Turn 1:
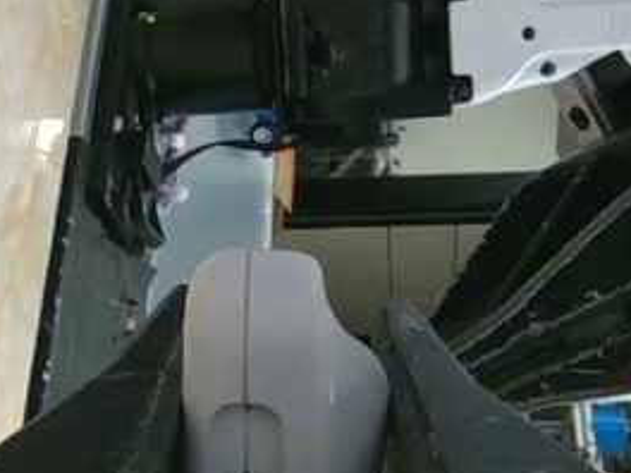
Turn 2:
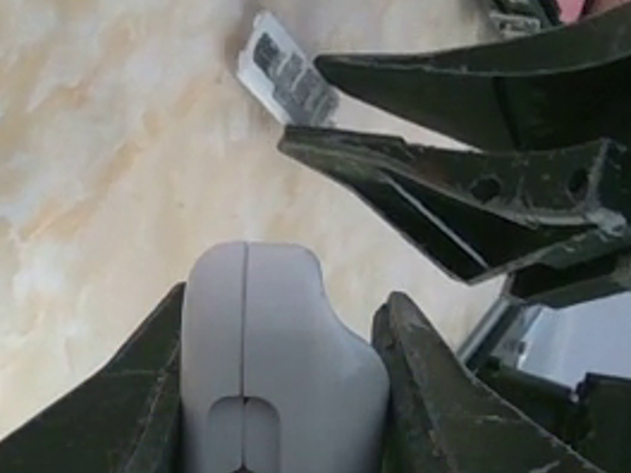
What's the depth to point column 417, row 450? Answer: 3.6 inches
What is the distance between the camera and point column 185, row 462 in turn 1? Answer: 3.9 inches
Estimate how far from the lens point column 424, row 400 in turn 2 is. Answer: 4.0 inches
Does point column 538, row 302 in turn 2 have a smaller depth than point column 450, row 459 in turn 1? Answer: no
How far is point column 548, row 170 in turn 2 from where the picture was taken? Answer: 10.9 inches
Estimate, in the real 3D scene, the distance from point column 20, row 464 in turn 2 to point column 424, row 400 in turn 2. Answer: 1.5 inches
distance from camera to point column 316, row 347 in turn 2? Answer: 4.0 inches
